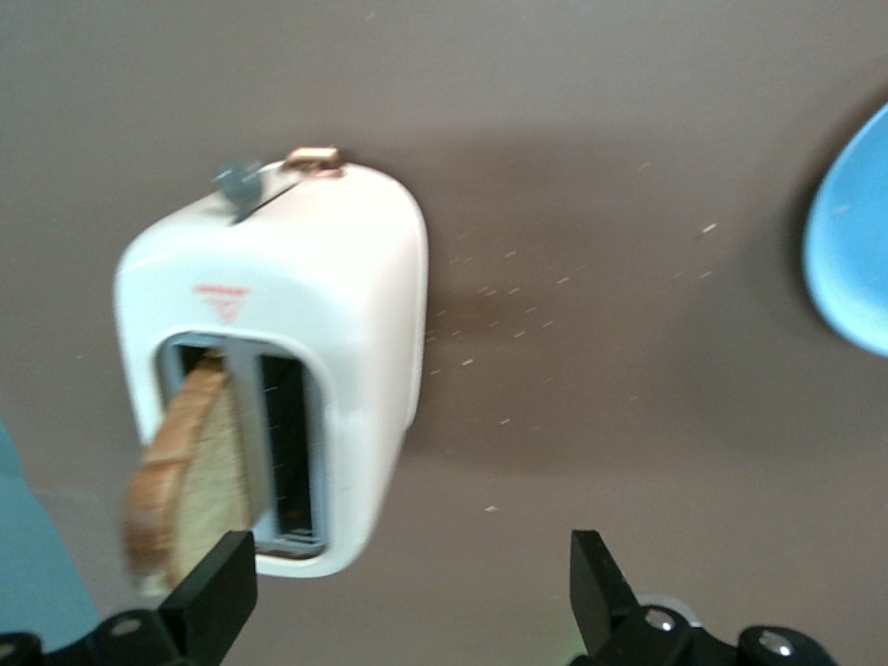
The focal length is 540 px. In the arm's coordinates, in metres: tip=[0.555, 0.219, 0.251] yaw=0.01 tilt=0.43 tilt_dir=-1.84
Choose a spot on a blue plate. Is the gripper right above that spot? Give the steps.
Blue plate: at (847, 235)
Spot straight below the gripper: (476, 253)
Offset right in the image: about 0.243 m
Offset up in the image: about 0.020 m
Image right, in the arm's axes = (cos(yaw), sin(yaw)) = (cos(0.01), sin(0.01)) = (1.000, 0.010)
Image up, in the arm's axes = (-sin(yaw), cos(yaw)) = (-0.010, 1.000)
Move = offset right * image right + offset up * image up = 0.243 * (1.000, 0.010) + 0.020 * (-0.010, 1.000) = (0.243, 0.022) m
Target = tip + move = (0.555, 0.219) + (0.243, 0.022) = (0.798, 0.241) m
Length of the move = sqrt(0.243^2 + 0.022^2) = 0.244 m
Lined up (within 0.02 m)? 0.244 >= 0.02, so no
